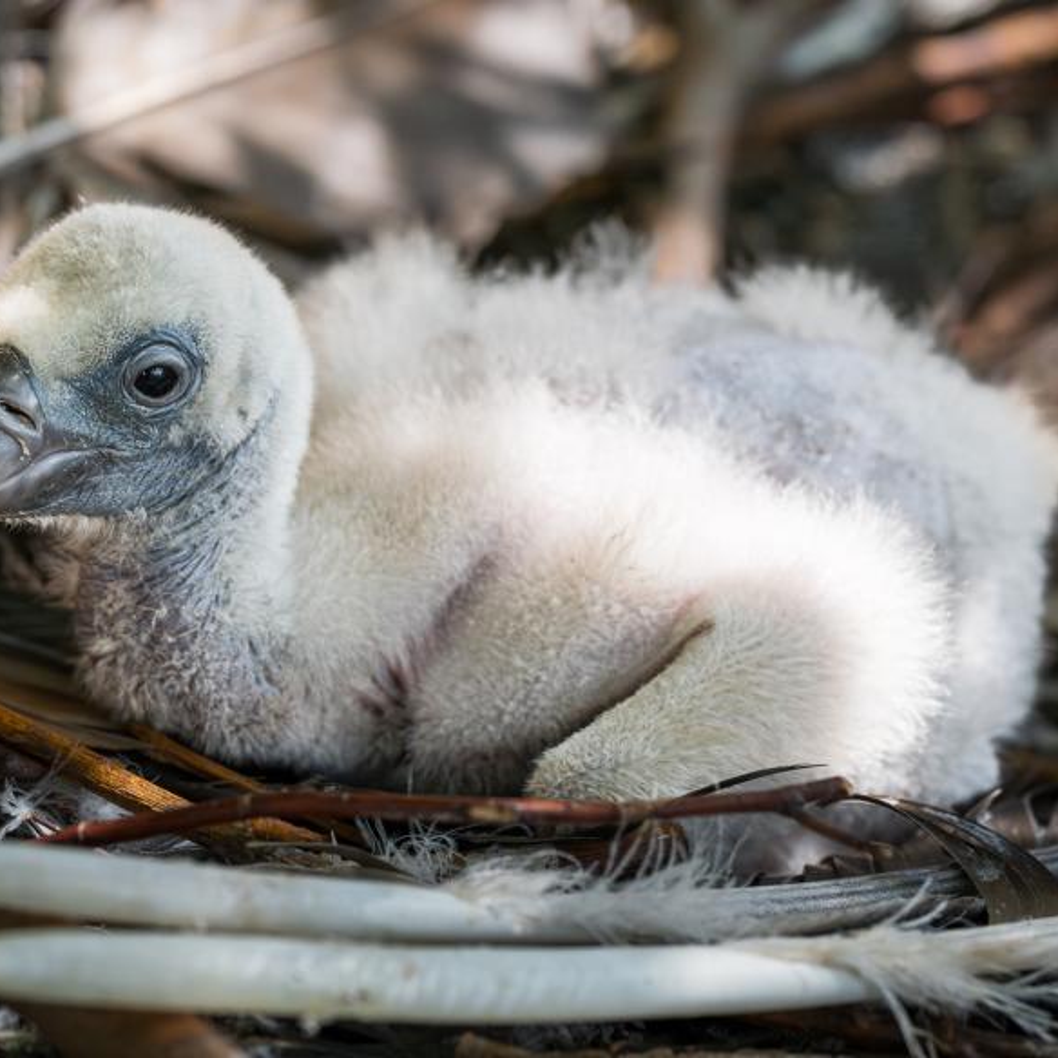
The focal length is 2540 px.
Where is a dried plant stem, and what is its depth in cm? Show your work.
Position in the image: (446, 808)
Edge pixels: (44, 836), (846, 790)
Apparent size = √((846 - 44)² + (836 - 790)²) = 803 px
Physical size ≈ 10.8 cm
Distance from the camera = focal length × physical size / apparent size = 2540 × 10.8 / 803 = 34.2 cm
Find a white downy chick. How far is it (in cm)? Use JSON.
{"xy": [509, 517], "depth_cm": 39.0}
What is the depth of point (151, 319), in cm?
36.8
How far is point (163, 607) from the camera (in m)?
0.393
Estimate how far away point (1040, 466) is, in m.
0.431
